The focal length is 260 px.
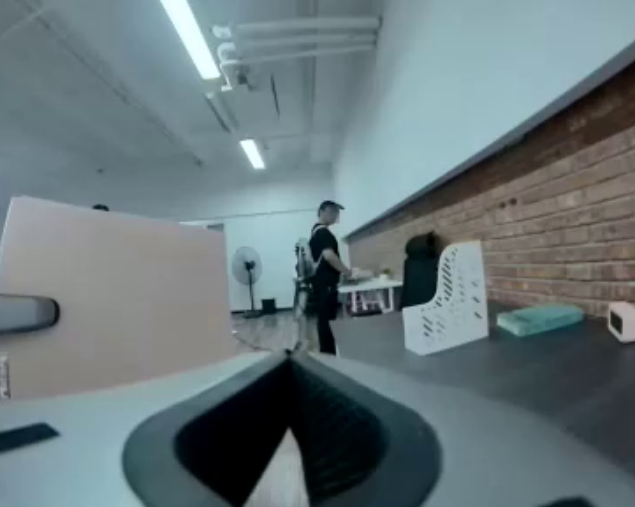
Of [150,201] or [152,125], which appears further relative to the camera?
[150,201]

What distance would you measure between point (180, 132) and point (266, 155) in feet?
5.757

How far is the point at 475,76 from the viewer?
2.862 ft

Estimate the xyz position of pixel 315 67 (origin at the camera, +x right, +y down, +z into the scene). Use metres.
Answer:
(0.008, -2.060, 2.524)

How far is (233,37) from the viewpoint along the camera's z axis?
1.585 m

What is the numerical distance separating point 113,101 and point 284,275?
451.4cm

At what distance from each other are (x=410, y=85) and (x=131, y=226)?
1789 mm

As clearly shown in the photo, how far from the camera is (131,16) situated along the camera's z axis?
1.529m

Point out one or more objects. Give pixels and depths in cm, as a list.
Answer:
- folder [108,298]: 20.3 cm
- file holder [447,298]: 75.8 cm

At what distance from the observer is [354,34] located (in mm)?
1765

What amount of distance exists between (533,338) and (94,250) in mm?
991

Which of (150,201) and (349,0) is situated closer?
(349,0)

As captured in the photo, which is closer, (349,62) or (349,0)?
(349,0)

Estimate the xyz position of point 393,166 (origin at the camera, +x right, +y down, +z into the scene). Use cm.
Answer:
(62.3, -69.5, 204.1)

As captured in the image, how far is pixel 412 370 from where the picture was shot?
65.4cm

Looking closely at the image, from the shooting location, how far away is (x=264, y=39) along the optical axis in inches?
67.36

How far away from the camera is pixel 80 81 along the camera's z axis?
83.53 inches

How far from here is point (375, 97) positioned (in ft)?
7.050
